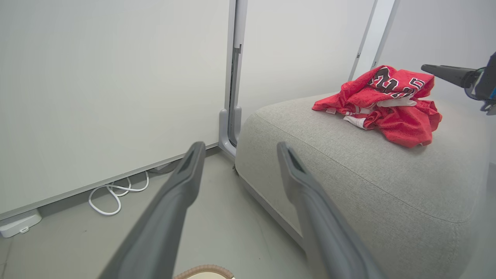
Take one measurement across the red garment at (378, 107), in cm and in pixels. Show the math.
Real size ~ 15.1 cm
Endpoints: (370, 129), (395, 69)
Size in pixels = sqrt((395 - 370)**2 + (129 - 69)**2) = 65 px
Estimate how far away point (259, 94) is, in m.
0.92
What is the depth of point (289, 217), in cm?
48.1
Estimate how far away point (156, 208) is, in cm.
6.5
